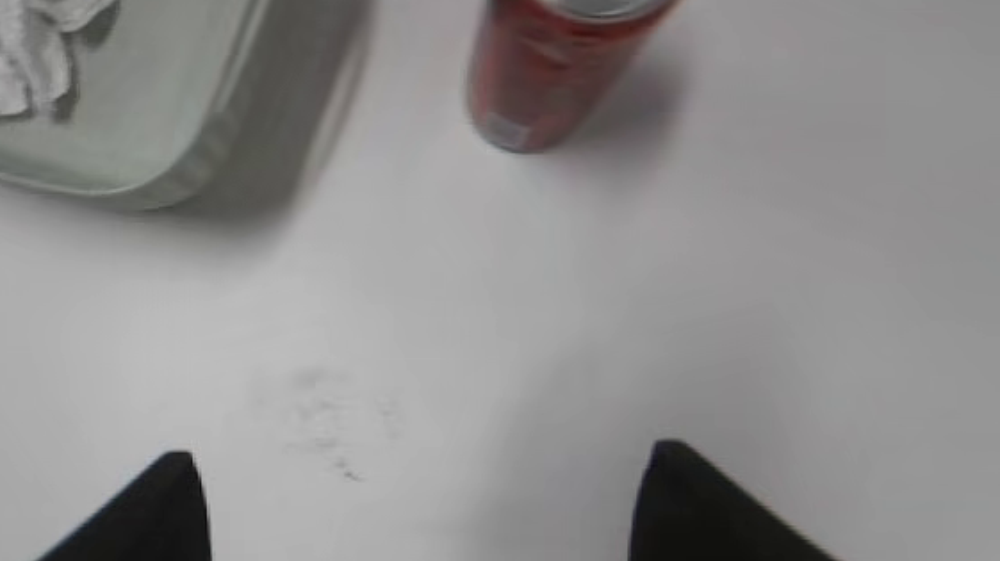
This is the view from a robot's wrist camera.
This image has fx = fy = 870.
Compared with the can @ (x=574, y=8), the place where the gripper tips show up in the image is lower.
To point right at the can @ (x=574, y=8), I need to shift 39 millimetres to the right and 58 millimetres up.
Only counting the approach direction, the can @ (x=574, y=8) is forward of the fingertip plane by 128 millimetres.
